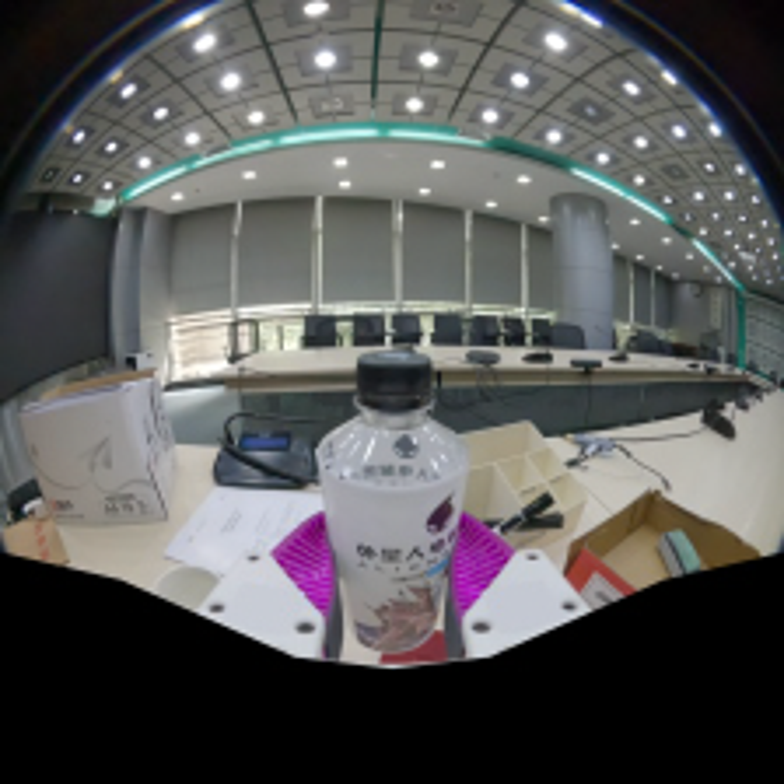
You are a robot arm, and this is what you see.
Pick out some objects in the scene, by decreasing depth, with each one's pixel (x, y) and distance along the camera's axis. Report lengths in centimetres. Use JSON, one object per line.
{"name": "black office chair", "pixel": [540, 327], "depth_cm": 572.4}
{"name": "black office chair", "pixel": [512, 330], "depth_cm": 558.6}
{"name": "black office chair", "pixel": [484, 330], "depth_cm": 544.7}
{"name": "black office chair", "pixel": [446, 330], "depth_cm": 510.3}
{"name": "black office chair", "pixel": [404, 327], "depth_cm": 489.6}
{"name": "black office chair", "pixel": [369, 330], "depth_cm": 467.5}
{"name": "black office chair", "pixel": [320, 330], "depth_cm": 440.3}
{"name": "black office chair", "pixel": [565, 334], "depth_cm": 312.1}
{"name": "beige organizer tray", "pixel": [512, 467], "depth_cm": 41.3}
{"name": "white paper sheet", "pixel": [232, 523], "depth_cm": 38.5}
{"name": "white paper cup", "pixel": [187, 586], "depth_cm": 19.1}

